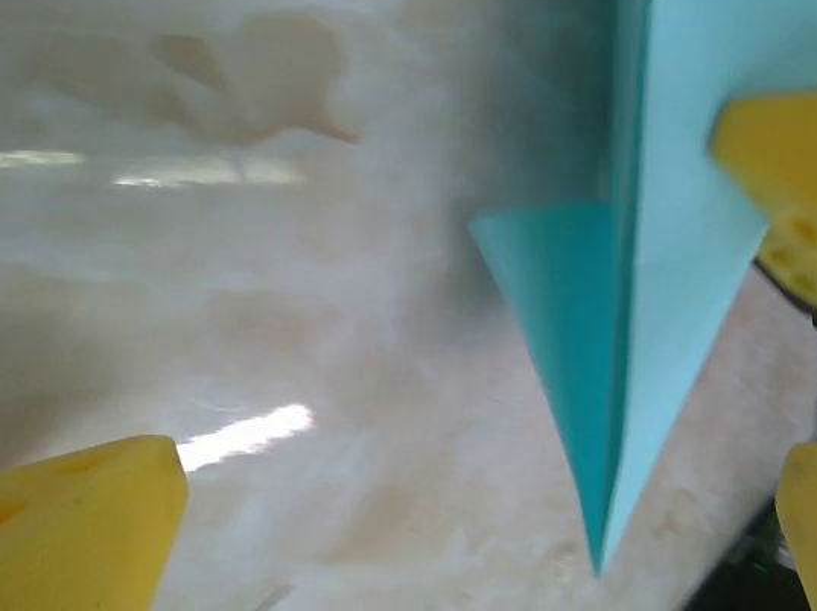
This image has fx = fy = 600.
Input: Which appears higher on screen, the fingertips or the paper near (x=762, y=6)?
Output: the paper near (x=762, y=6)
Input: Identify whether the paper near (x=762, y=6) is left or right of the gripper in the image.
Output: right
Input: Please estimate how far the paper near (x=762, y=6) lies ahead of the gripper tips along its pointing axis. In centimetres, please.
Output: 6.4 centimeters
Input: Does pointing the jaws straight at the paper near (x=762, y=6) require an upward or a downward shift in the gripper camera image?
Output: up
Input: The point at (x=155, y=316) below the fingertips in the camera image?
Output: no
